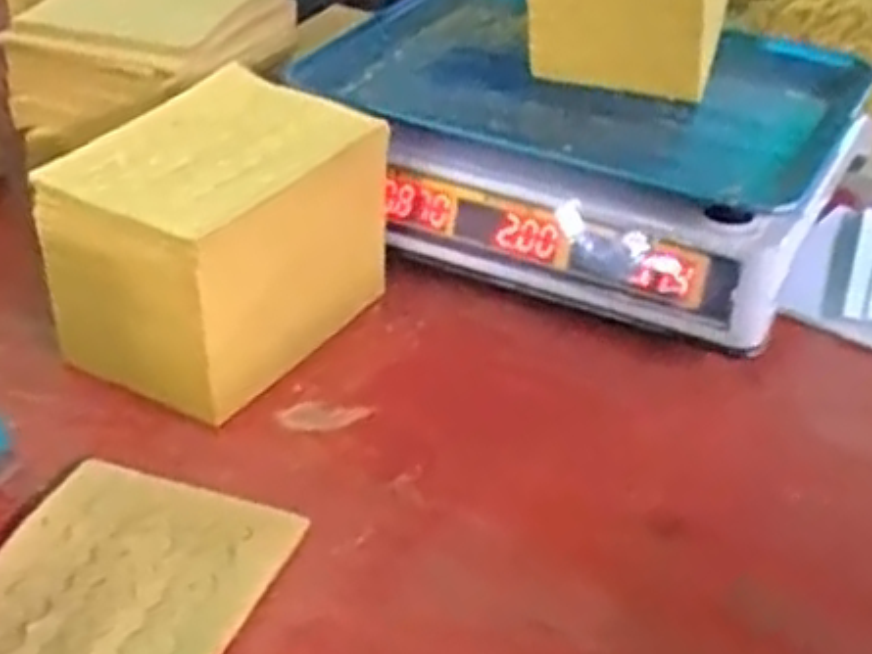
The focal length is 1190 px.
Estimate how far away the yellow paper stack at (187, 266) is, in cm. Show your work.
Edges: (220, 69), (217, 426)
Actual size ~ 20.4 cm
Apparent size = sqrt((220 - 217)**2 + (426 - 69)**2) = 357 px
Depth = focal length * actual size / apparent size = 1190 * 20.4 / 357 = 68.0 cm
